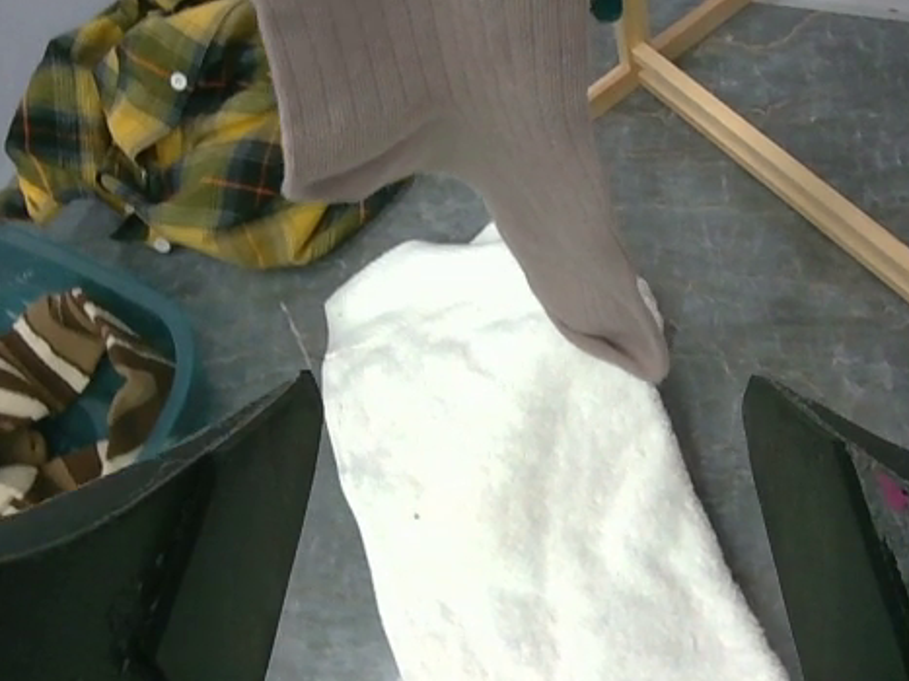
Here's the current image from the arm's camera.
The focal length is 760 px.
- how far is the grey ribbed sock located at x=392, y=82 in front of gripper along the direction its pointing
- around 76 mm
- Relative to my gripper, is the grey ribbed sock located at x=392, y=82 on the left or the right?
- left
